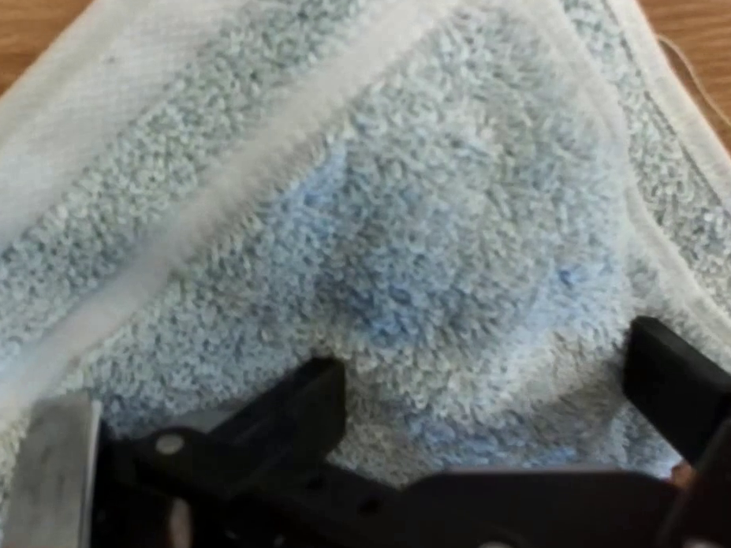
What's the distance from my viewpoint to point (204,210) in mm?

124

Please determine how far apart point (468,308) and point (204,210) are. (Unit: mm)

63

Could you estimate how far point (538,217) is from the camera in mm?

130

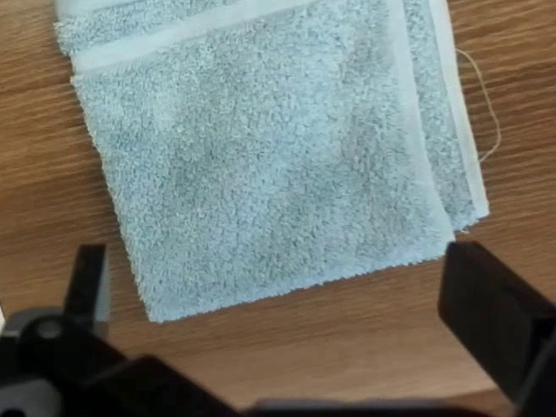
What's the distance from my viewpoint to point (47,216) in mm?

323

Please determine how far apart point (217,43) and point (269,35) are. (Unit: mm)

25

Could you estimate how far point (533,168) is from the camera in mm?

337

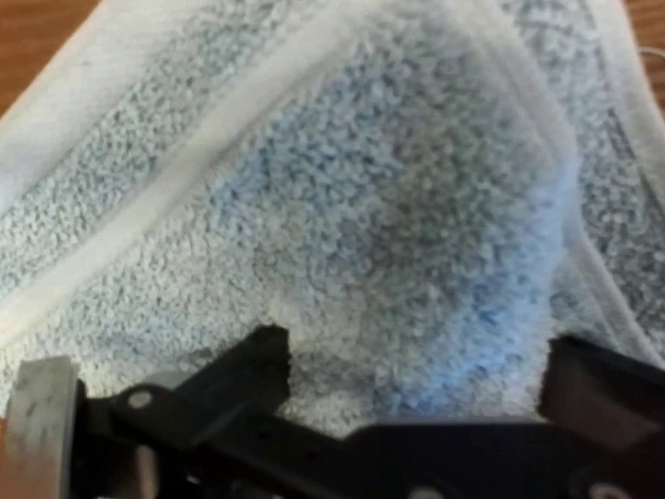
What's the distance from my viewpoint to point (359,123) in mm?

120

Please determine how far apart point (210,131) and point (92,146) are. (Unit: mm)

32

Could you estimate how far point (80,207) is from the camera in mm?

134

